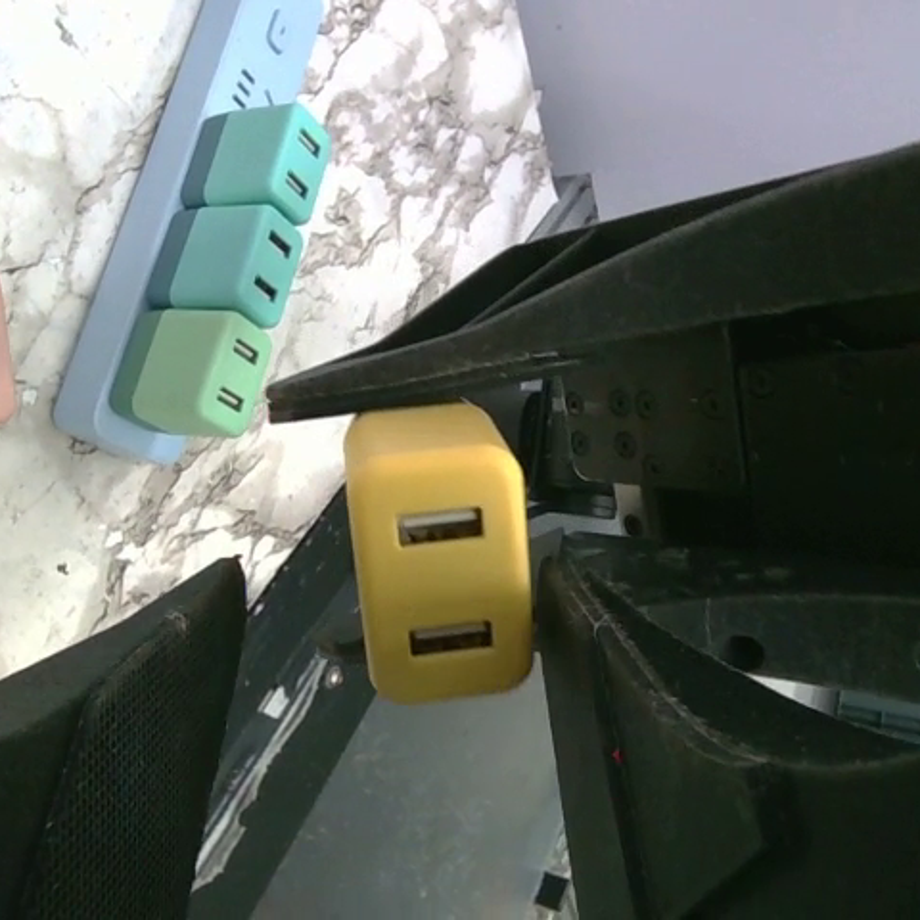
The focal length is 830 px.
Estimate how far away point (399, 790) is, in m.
0.544
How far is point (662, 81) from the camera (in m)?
0.648
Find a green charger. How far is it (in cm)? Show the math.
Pixel: (188, 382)
Edge pixels: (172, 432), (213, 310)
Size in pixels = √((213 − 172)² + (432 − 310)²) = 129 px
True size ≈ 4.4 cm
Depth = focal length × true size ÷ size in pixels = 830 × 4.4 ÷ 129 = 28.3 cm
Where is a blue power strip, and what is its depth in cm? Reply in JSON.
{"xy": [246, 58], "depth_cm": 33.9}
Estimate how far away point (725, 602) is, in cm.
14.6
